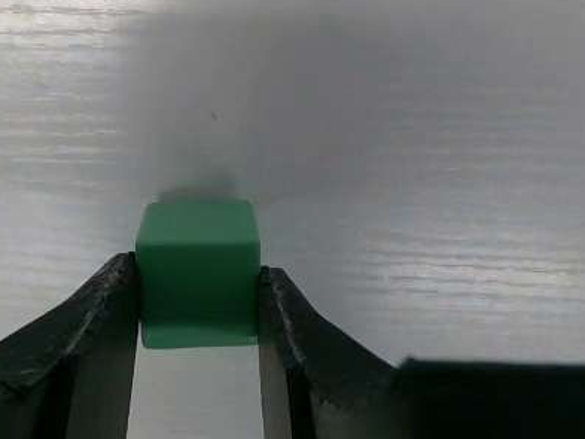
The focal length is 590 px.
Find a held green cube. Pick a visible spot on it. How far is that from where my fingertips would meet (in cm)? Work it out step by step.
Where the fingertips would meet: at (199, 274), depth: about 14.9 cm
Held green cube: at (198, 271), depth: about 14.2 cm
Forward = object depth - fingertip depth = 14.2 - 14.9 = -0.7 cm
Right of the fingertips: about 0.0 cm
Down from the fingertips: about -0.2 cm
Distance = sqrt(forward^2 + right^2 + down^2) = sqrt((-0.7)^2 + 0.0^2 + (-0.2)^2) = 0.7 cm
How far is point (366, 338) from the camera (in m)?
0.192
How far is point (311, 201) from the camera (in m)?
0.173
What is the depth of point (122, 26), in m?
0.153
